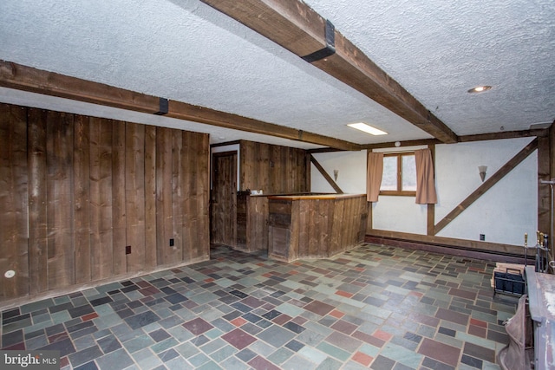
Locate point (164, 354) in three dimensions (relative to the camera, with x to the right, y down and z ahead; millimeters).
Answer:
(-956, 1436, 2232)

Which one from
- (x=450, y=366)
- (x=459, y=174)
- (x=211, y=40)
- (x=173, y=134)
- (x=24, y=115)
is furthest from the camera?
(x=459, y=174)

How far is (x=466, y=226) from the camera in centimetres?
533

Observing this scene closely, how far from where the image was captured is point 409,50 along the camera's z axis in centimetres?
183

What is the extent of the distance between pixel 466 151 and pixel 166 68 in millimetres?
5690

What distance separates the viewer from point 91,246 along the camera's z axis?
3.68 metres

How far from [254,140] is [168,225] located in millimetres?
2637

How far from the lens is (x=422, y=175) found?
5.72m

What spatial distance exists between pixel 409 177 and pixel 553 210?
2.53 metres

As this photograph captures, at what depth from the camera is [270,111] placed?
3539mm

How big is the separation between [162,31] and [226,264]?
3.88 m

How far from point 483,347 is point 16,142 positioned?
5.35 m

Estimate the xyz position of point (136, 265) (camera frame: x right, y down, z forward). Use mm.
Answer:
(-2187, 1252, 4102)

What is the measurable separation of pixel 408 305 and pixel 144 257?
12.6 ft

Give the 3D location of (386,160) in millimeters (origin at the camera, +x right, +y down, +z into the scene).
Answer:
(2624, -585, 6371)

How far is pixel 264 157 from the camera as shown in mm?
6383

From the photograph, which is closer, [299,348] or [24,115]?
[299,348]

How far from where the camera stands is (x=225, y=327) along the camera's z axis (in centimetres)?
266

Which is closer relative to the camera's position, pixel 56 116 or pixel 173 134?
pixel 56 116

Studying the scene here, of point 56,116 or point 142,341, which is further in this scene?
point 56,116

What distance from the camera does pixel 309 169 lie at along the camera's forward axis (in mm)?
7793

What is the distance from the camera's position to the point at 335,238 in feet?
17.5

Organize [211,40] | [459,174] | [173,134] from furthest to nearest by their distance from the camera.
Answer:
[459,174], [173,134], [211,40]
